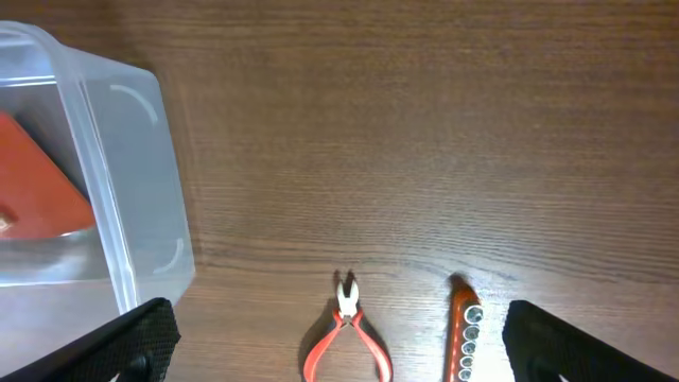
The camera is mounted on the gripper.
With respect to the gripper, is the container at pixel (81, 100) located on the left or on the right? left
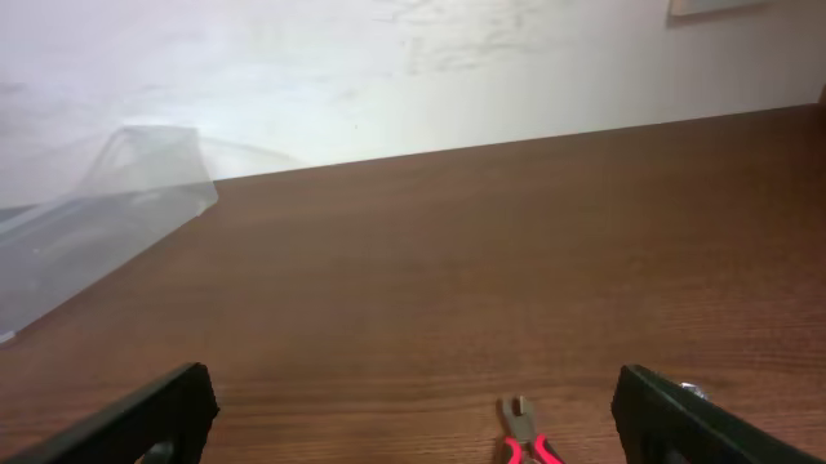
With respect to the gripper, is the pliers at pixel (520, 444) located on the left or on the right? right
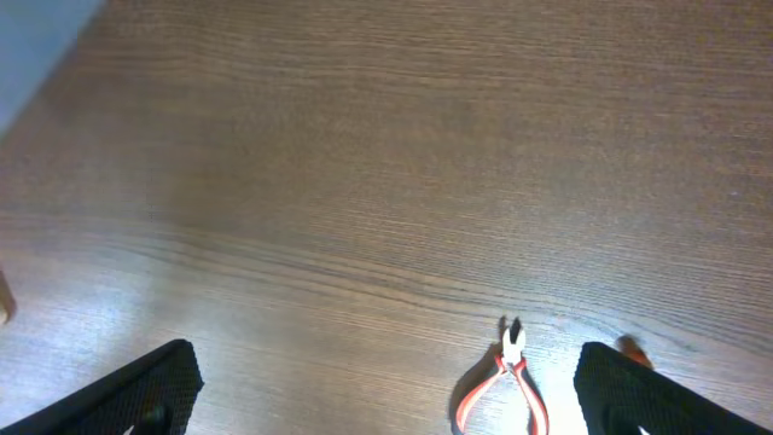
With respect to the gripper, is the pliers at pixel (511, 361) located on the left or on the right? right
